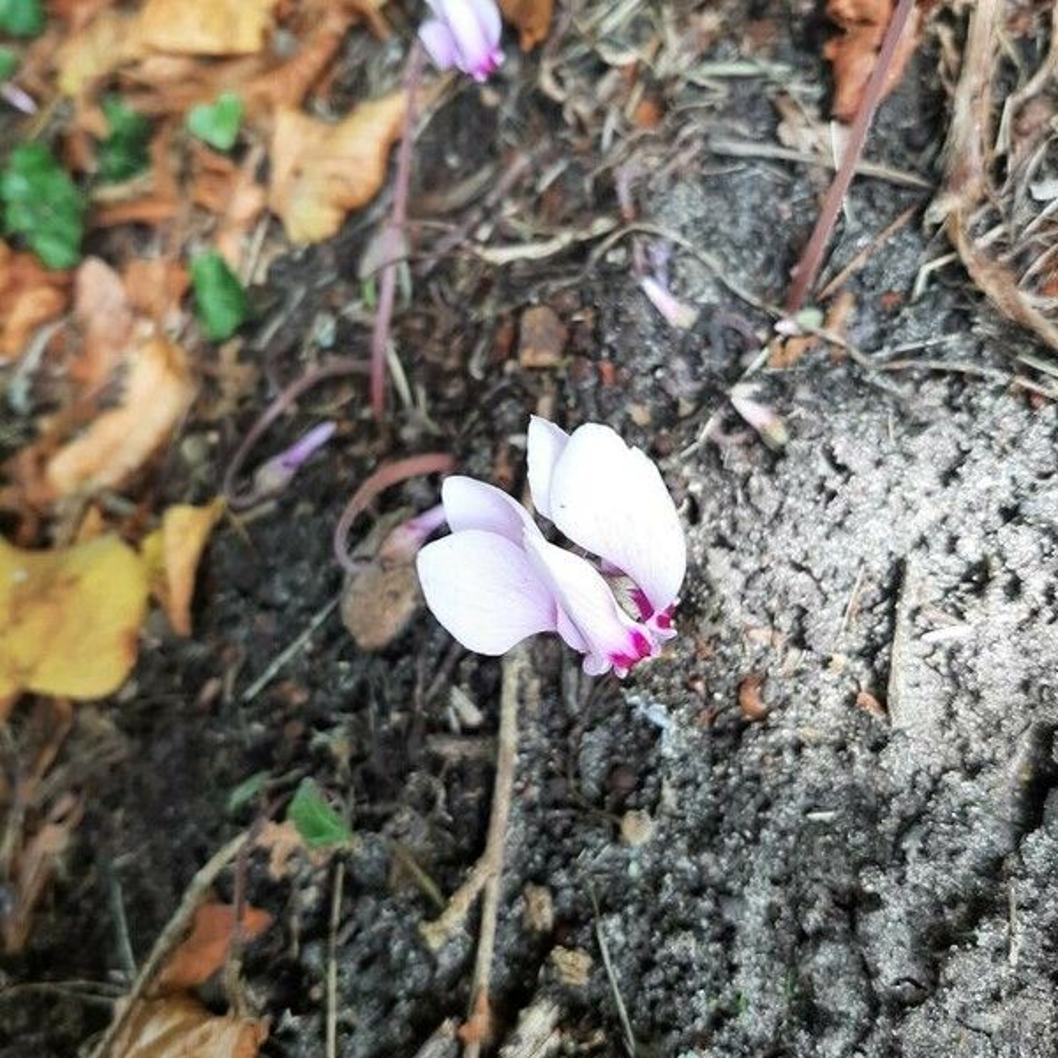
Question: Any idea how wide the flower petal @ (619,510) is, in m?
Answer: Roughly 0.010 metres.

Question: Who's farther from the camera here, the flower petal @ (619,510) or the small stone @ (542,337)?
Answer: The small stone.

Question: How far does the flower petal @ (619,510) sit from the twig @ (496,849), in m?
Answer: Roughly 0.044 metres.

